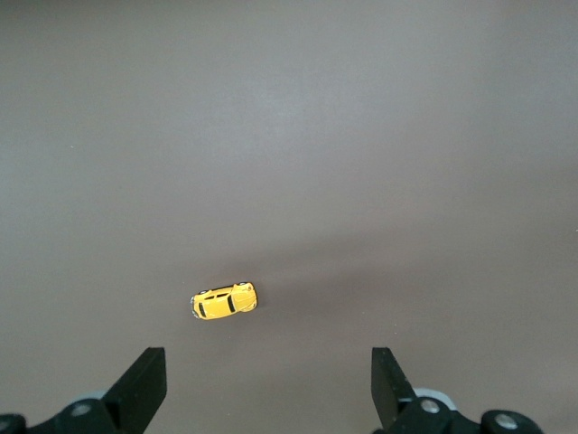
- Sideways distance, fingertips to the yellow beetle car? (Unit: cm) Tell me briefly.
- 10.2 centimetres left or so.
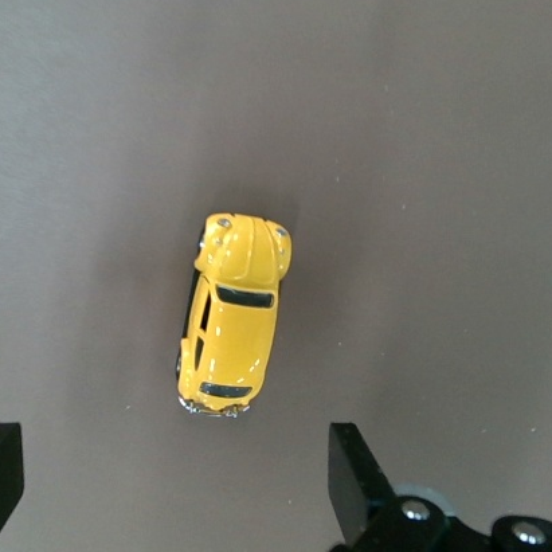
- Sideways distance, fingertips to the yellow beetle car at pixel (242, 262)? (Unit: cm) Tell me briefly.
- 2.6 centimetres right or so.
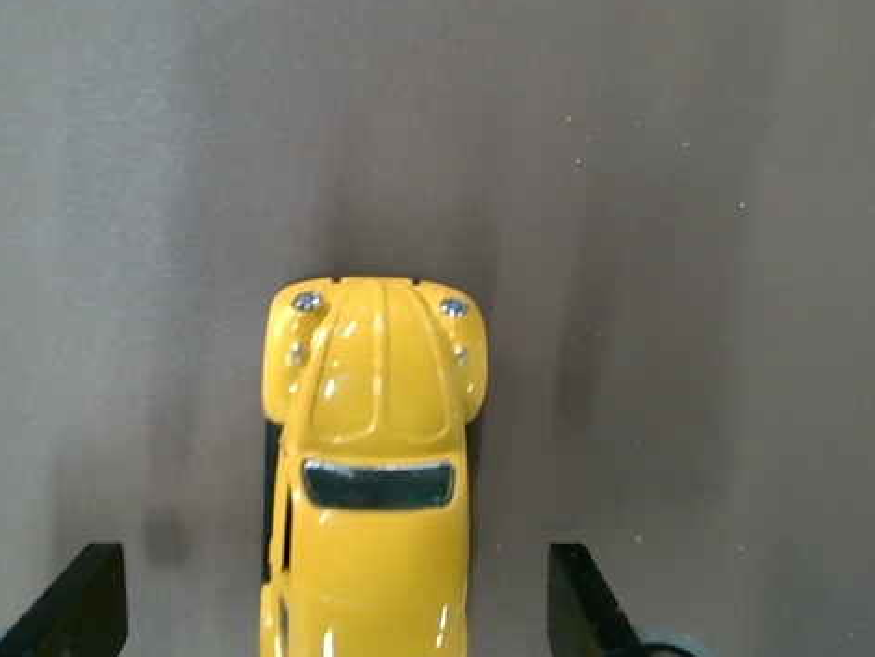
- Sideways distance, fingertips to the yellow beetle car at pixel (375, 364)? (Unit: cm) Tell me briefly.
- 0.9 centimetres right or so.
